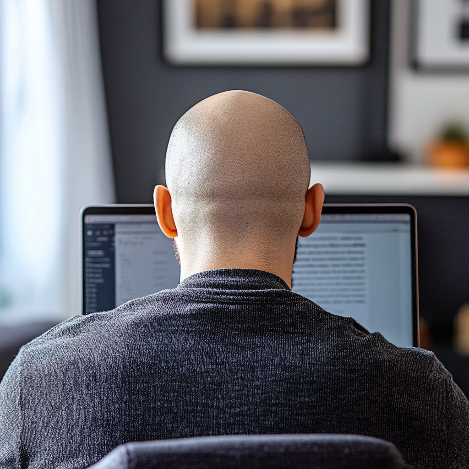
> The length of the laptop is what?
Approximately 35.5 centimetres.
